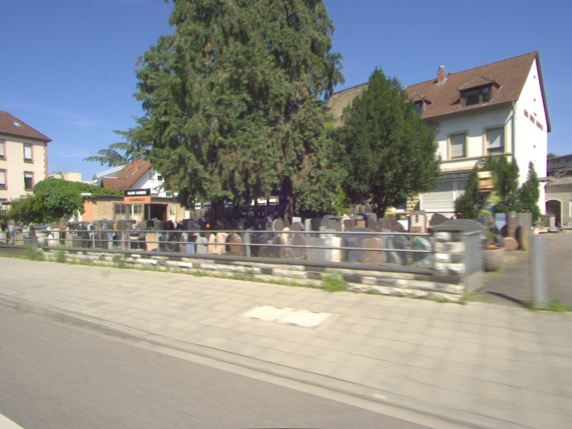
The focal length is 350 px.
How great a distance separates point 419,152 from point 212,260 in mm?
13526

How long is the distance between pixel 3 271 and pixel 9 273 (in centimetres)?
64

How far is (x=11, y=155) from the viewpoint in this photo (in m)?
41.8

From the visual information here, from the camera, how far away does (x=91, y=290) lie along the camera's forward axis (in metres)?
7.22

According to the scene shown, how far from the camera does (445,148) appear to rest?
83.6ft

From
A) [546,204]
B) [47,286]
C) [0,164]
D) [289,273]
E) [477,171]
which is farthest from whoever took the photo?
[0,164]

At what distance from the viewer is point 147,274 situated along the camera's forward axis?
864 cm

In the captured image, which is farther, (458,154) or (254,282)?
(458,154)

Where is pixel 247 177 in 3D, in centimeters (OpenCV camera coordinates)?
(-135, -124, 1233)

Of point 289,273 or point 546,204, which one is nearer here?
point 289,273

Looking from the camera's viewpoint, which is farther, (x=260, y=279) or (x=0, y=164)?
(x=0, y=164)

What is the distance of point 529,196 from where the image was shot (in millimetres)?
27513

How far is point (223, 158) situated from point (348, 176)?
25.4 ft

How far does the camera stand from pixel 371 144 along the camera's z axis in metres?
17.6

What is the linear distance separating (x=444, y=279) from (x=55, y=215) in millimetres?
35532

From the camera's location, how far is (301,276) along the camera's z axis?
22.3 ft

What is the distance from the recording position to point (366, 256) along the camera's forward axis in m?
7.87

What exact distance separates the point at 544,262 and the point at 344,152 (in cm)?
960

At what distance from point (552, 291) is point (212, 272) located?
6512mm

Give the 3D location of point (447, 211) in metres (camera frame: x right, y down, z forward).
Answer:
(7.32, -0.11, 16.04)

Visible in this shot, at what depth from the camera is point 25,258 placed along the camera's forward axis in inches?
494

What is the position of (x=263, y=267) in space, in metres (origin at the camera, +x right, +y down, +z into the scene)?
(-0.48, 1.05, 7.28)

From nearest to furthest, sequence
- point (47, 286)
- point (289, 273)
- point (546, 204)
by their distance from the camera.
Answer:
point (289, 273)
point (47, 286)
point (546, 204)
